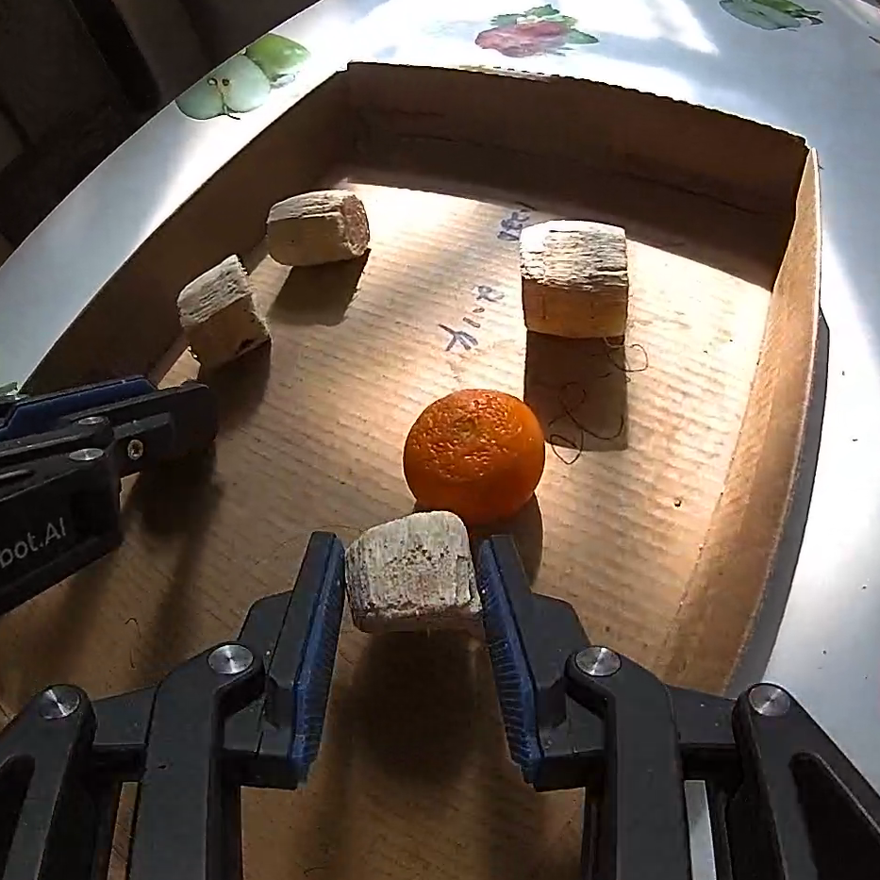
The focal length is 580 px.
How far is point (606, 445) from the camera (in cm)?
14.8
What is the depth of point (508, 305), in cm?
17.9
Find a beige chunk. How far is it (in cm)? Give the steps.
Location: (410, 578)
Opposite edges: (413, 513), (413, 631)
Size in the image = 631 - 513 = 118 px
True size: about 2.5 cm
Depth = focal length * true size / size in the image = 580 * 2.5 / 118 = 12.3 cm
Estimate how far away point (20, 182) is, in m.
1.28
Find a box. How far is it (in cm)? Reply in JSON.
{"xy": [788, 331], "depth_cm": 12.7}
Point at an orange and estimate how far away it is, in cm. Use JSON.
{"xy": [473, 455], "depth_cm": 12.7}
